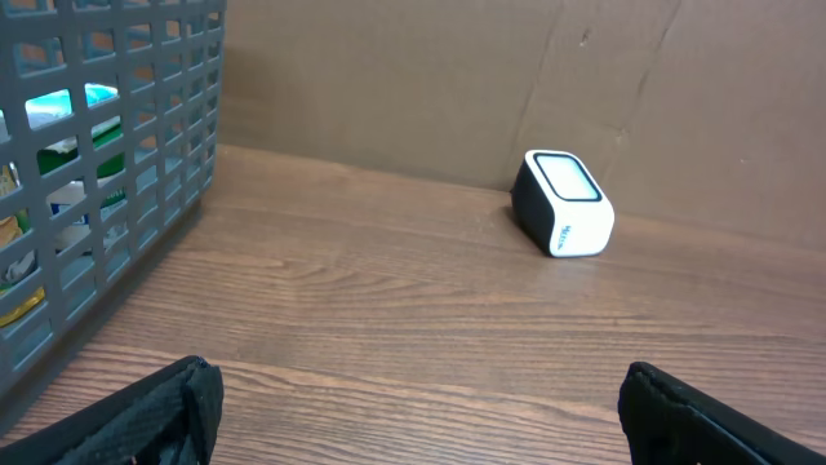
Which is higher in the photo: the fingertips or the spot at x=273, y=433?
the fingertips

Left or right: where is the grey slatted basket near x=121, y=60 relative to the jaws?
left

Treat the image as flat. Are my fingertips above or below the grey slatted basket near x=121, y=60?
below

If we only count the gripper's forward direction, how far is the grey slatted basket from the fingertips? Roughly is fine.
around 7 in

